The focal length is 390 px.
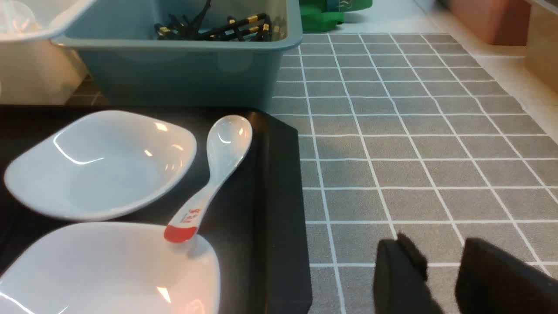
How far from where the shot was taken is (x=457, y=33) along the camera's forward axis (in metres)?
0.678

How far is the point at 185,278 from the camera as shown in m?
0.247

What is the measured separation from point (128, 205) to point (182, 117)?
145mm

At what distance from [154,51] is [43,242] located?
0.194m

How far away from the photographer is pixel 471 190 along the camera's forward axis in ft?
1.175

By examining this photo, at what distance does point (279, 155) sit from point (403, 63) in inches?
12.91

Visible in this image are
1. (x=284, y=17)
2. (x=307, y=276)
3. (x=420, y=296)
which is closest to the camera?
(x=420, y=296)

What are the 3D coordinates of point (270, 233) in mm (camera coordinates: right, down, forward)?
(-11, 47, 266)

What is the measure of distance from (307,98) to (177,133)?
18.2cm

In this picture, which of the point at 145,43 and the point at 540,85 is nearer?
the point at 145,43

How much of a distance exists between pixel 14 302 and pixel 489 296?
0.245 meters

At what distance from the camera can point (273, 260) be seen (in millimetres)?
249

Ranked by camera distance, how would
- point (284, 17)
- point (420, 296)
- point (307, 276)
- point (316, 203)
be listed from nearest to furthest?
point (420, 296) → point (307, 276) → point (316, 203) → point (284, 17)

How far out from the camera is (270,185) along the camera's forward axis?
304 mm

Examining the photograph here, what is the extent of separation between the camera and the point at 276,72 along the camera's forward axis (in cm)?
40.1

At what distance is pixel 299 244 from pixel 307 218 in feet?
0.224

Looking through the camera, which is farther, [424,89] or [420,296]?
[424,89]

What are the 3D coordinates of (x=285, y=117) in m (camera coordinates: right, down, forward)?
(-0.002, -0.053, 0.446)

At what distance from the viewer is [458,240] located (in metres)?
0.311

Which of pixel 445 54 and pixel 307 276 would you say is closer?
pixel 307 276

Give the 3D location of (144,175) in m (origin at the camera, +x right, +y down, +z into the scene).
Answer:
(-0.124, 0.010, 0.347)

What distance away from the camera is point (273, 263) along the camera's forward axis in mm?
248

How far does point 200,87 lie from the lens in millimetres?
406
